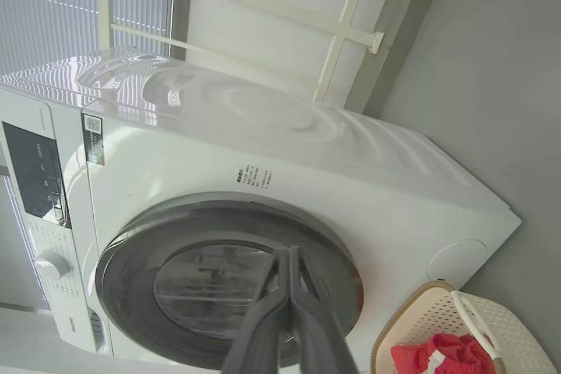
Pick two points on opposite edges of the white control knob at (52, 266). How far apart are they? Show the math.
Real size ≈ 5.4 cm
Endpoints: (41, 252), (60, 277)
Size in pixels = √((60 - 41)² + (277 - 252)²) = 31 px
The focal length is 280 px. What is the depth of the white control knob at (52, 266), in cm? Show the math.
Depth = focal length × real size / size in pixels = 280 × 5.4 / 31 = 48.8 cm
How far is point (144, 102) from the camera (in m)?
0.41
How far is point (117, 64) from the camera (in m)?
0.51
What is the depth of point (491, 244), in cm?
46.8
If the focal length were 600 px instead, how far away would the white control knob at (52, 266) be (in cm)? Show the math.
Depth = focal length × real size / size in pixels = 600 × 5.4 / 31 = 104.5 cm
